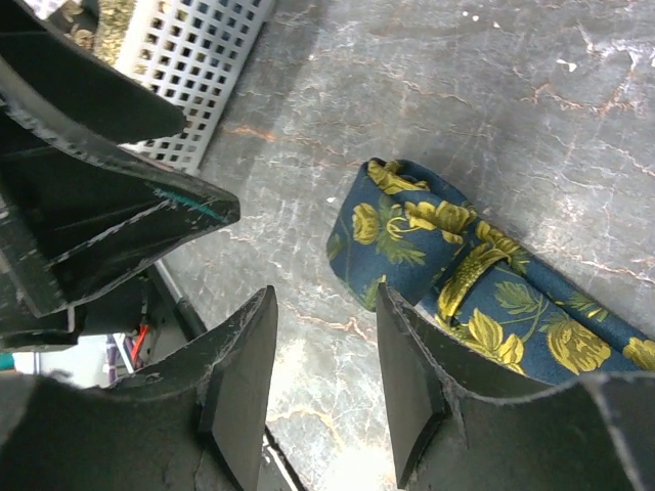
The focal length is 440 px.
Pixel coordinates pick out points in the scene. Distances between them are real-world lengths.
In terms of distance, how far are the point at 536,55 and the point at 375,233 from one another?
11.8 centimetres

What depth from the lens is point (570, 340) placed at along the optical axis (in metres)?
0.180

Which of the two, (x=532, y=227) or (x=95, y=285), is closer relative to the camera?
(x=95, y=285)

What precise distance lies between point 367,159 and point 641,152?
0.141 meters

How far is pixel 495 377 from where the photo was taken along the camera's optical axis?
0.244 ft

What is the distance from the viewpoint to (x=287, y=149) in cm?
32.3

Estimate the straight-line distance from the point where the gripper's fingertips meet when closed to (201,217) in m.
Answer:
0.072

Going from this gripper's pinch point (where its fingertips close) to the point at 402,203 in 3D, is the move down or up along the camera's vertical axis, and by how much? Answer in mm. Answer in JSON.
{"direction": "up", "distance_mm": 35}

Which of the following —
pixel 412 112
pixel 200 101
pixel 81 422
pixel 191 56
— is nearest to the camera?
pixel 81 422

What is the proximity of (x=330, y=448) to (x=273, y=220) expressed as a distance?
0.160 metres

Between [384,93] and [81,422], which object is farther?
[384,93]

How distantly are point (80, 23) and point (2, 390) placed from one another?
561mm

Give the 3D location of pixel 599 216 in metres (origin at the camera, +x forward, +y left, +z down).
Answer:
(0.188, -0.116, -0.013)

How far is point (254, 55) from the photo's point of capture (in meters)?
0.357

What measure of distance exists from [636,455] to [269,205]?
31.1cm

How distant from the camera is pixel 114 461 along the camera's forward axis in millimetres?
44

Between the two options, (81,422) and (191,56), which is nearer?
(81,422)

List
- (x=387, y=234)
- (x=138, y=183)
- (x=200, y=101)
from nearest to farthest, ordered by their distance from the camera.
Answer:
(x=138, y=183)
(x=387, y=234)
(x=200, y=101)

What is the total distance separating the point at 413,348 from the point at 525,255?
0.131 meters

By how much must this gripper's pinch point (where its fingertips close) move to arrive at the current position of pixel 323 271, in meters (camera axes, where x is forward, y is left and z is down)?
(0.142, 0.002, 0.000)

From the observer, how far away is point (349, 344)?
0.272 metres

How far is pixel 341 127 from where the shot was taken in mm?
290

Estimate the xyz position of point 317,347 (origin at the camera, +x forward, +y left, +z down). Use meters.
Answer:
(0.290, 0.006, 0.067)

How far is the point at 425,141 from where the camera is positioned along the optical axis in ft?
0.811

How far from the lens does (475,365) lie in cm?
8.2

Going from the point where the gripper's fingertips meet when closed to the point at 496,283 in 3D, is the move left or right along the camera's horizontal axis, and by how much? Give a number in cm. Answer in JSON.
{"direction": "right", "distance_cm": 7.7}

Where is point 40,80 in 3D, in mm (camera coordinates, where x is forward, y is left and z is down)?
(199, 130, -75)
